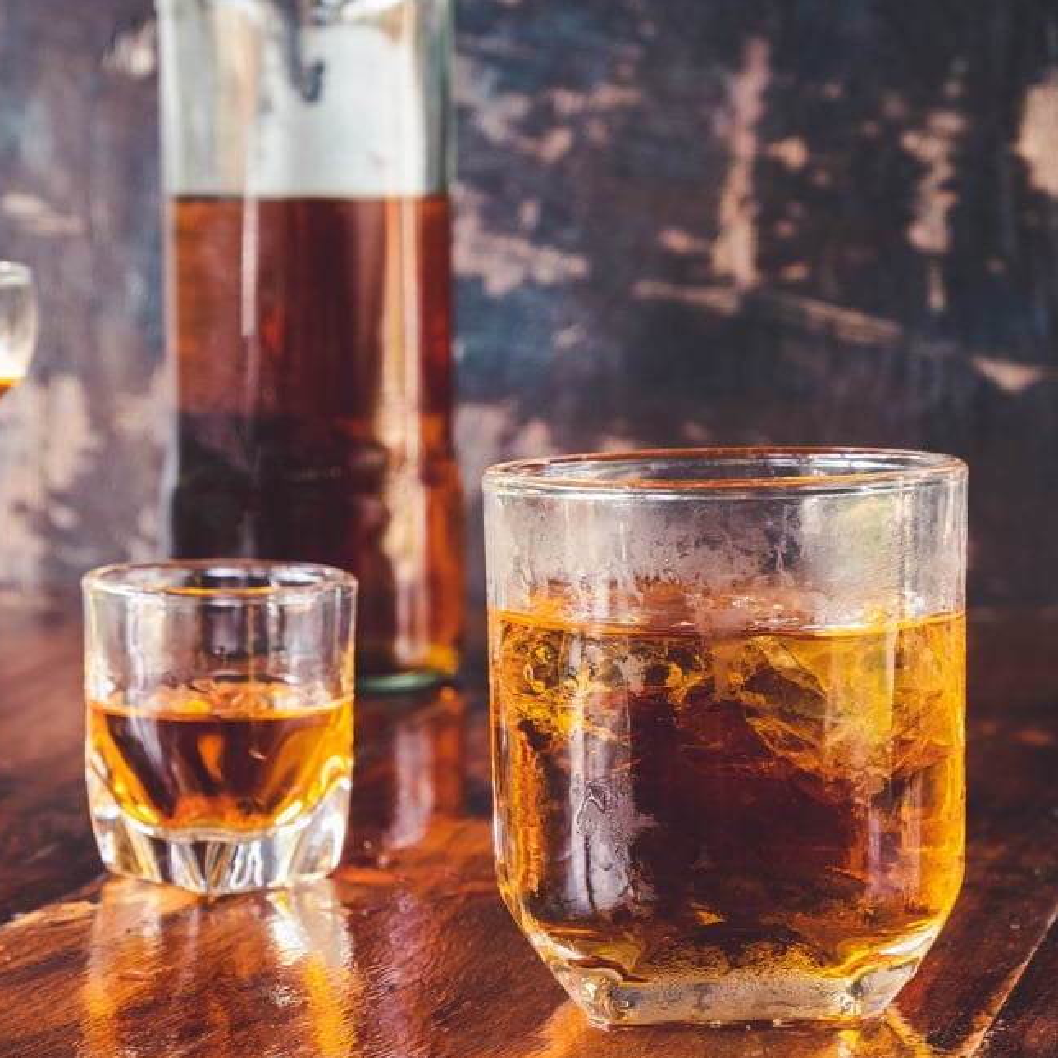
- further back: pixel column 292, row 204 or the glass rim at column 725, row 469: pixel column 292, row 204
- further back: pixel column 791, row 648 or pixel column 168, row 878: pixel column 168, row 878
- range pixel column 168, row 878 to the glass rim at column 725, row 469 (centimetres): 14.5
